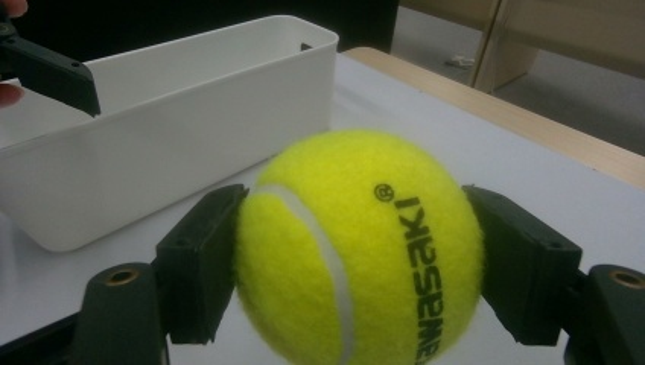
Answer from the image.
[request] Does this frame include the ball?
[reply] yes
[request] Find which of pixel (326, 184) and pixel (533, 82) lies farther from the camera. Answer in a sentence.
[reply] It would be pixel (533, 82).
